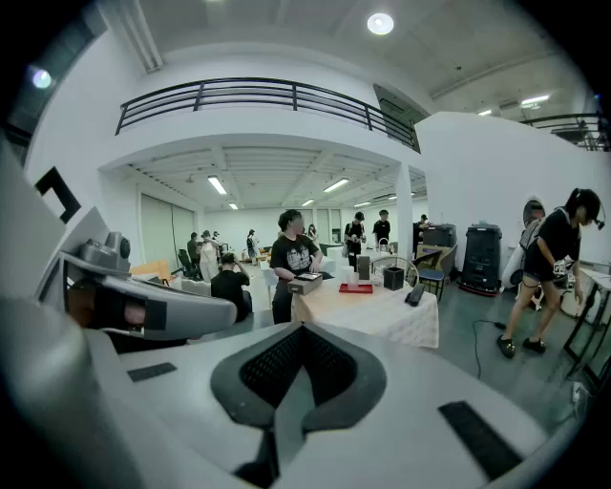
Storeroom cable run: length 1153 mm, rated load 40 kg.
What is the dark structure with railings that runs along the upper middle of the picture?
A balcony railing
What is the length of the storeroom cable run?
1153 mm
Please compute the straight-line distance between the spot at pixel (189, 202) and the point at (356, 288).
about 5.59 meters
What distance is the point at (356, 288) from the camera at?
about 0.80 meters
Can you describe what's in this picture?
A wide fisheye view past a gripper shows a large white room with several people in dark clothes standing or sitting around, a table with a pale cloth, and a balcony above.
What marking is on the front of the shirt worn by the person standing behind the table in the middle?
The black shirt has a pale printed design on the chest.
